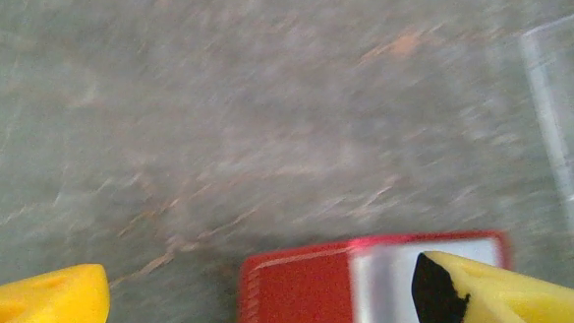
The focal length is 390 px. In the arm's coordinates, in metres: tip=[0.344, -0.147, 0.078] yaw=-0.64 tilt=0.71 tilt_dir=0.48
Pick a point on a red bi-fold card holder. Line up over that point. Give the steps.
Red bi-fold card holder: at (328, 303)
Spot straight below the gripper: (203, 244)
Offset right in the image ≈ 0.045 m
Offset up in the image ≈ -0.022 m
Image right, in the arm's axes = (cos(yaw), sin(yaw)) = (cos(-0.64), sin(-0.64)) = (0.802, -0.597)
Image up, in the arm's axes = (-sin(yaw), cos(yaw)) = (0.597, 0.802)
Move = offset right × image right + offset up × image up = 0.045 × (0.802, -0.597) + (-0.022) × (0.597, 0.802) = (0.023, -0.045) m
Goal = tip + move = (0.344, -0.147) + (0.023, -0.045) = (0.367, -0.192) m
Distance to move = √(0.023² + (-0.045)²) = 0.051 m
Lined up to begin with (within 0.02 m)? 0.051 ≥ 0.02, so no
